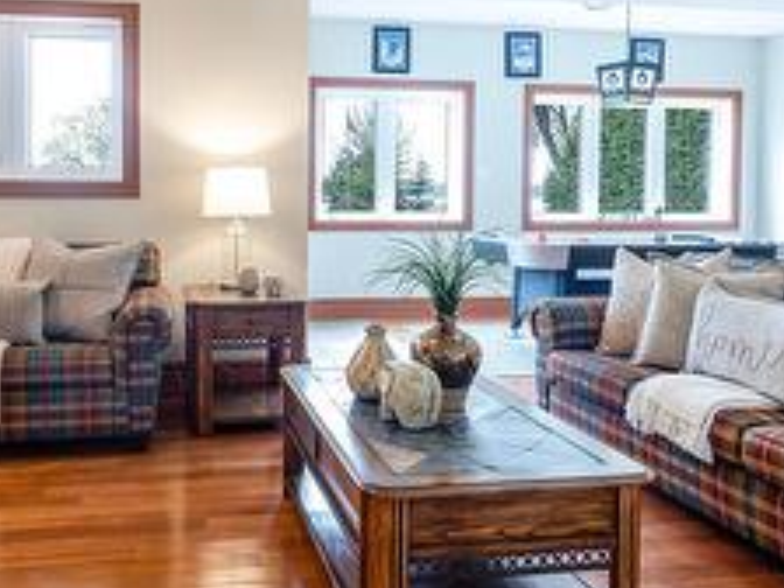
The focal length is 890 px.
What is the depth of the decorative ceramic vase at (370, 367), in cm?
277.2
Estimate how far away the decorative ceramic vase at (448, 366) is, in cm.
264.3
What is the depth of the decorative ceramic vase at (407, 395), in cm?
249.4
